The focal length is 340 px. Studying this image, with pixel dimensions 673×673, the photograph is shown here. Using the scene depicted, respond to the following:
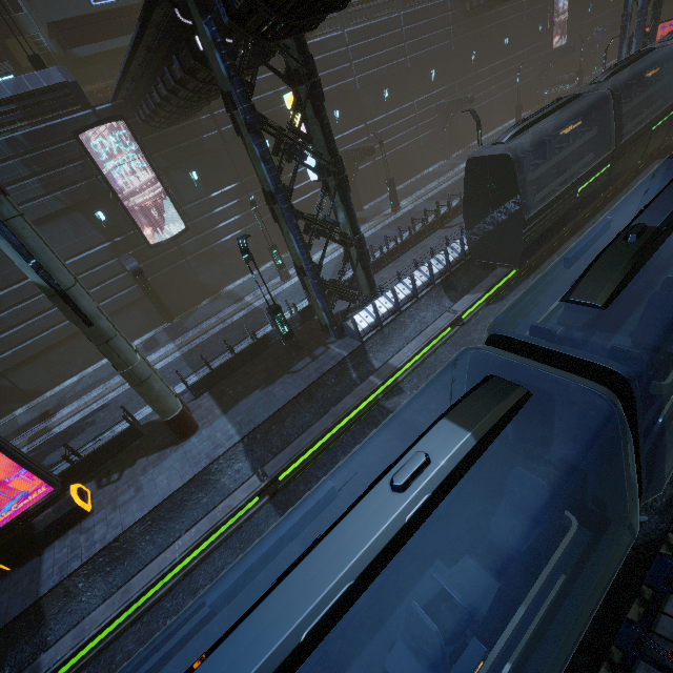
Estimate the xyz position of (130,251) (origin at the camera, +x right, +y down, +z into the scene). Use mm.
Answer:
(-12677, -5220, 20750)

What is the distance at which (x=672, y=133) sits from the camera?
2345 cm

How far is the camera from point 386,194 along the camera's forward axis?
3103 centimetres

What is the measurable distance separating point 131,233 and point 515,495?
23389 mm

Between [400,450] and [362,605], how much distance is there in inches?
262

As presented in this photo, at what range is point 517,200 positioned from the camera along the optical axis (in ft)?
43.2

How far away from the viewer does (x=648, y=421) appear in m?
6.82

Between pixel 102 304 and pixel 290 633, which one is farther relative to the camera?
pixel 102 304

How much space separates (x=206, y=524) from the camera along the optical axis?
10.2 m

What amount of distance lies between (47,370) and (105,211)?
33.2ft

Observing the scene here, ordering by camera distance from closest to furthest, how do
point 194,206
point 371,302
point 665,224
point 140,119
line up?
point 665,224 → point 371,302 → point 140,119 → point 194,206

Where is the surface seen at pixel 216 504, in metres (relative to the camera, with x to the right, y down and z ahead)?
(-4.03, 5.62, 11.27)

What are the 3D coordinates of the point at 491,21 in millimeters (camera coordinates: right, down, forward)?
(14923, -30301, 32375)

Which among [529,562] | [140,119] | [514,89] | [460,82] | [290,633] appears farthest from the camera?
[514,89]

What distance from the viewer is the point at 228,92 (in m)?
10.3

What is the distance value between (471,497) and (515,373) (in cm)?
200

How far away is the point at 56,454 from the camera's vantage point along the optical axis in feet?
49.0

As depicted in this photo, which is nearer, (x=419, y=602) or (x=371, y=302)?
(x=419, y=602)

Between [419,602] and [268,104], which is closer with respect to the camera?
[419,602]

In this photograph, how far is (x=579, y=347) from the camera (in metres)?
6.62

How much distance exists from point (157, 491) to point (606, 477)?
12.3 metres

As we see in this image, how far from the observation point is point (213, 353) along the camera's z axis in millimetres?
17594

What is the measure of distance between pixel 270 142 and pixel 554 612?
27169mm
